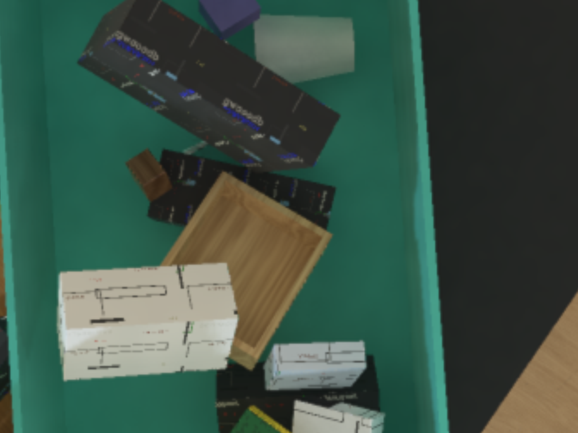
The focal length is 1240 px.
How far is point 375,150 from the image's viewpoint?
1.37 meters

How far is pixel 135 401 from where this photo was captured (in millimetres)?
1350

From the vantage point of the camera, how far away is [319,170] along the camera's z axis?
1368 mm

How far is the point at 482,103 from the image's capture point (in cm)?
137.7

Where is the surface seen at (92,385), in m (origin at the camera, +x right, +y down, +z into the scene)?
(-0.217, 0.187, 1.352)

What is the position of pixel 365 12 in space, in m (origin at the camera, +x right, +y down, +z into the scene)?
(0.083, -0.223, 1.381)

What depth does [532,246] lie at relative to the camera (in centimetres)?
136.5

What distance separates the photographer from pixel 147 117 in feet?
4.51

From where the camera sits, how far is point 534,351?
135.7cm

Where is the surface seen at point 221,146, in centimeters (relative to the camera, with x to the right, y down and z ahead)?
(-6.9, -7.1, 126.5)

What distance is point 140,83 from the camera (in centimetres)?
117.8

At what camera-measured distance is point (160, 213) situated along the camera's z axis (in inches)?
51.11
